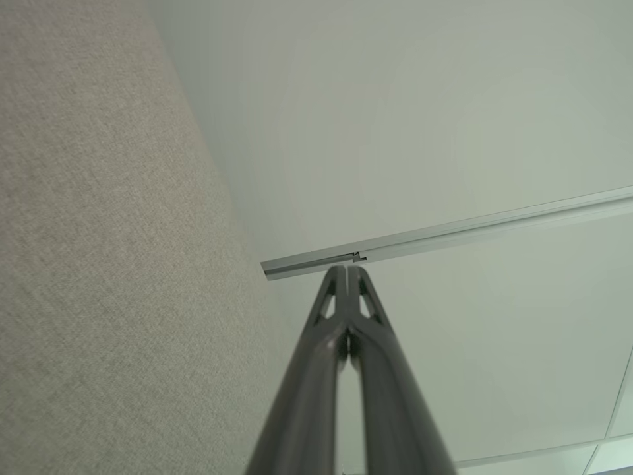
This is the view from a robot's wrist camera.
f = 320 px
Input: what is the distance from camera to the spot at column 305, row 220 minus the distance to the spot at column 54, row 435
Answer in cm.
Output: 58 cm
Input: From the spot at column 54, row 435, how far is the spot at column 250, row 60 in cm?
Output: 58 cm
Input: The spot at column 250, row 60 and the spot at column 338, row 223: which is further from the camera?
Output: The spot at column 338, row 223
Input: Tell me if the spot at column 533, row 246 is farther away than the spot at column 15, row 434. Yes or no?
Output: Yes
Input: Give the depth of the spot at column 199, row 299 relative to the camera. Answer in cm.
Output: 30 cm
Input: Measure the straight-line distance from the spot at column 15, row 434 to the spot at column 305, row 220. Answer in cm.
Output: 62 cm
